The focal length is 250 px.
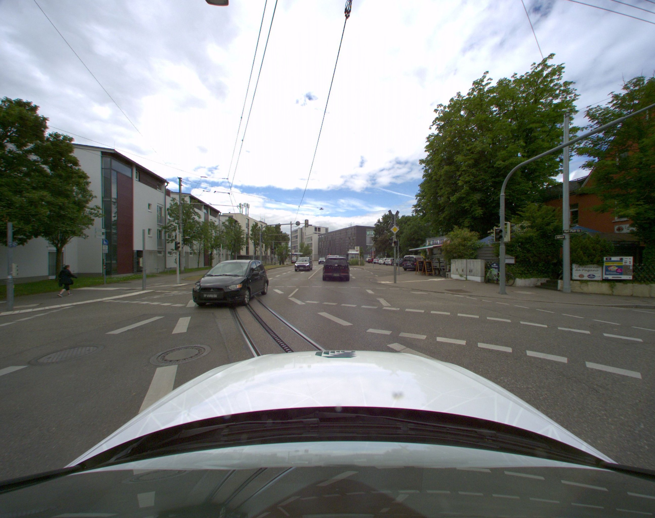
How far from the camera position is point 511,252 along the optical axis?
44.5 ft

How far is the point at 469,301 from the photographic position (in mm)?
9411

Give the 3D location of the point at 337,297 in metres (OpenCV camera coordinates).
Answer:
(0.23, 1.58, 9.80)

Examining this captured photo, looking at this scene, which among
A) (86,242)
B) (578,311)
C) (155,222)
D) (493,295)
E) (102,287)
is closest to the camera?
(578,311)

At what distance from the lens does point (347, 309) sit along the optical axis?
7475mm

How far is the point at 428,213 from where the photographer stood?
2596 centimetres

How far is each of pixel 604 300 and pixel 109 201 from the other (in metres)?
33.2

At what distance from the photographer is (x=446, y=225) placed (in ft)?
90.9

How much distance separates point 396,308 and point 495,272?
10.1 meters

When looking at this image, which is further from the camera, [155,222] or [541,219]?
[155,222]

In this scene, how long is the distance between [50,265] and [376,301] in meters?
25.2

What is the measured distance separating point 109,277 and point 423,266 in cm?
2698

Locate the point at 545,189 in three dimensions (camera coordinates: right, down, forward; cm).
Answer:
(1896, -599, 2178)

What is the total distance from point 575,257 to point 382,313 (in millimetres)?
11728

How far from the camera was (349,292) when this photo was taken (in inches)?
436

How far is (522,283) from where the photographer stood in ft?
44.5

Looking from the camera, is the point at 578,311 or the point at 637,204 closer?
the point at 578,311

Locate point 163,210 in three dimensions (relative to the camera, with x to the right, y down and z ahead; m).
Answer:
(-20.36, -5.61, 29.59)

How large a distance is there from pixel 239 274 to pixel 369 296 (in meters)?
5.04

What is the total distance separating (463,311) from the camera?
7189 millimetres

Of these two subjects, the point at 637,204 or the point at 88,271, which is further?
the point at 88,271

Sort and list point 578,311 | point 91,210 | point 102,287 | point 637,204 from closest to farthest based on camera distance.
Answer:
point 578,311 < point 637,204 < point 102,287 < point 91,210

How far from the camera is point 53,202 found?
12106 millimetres
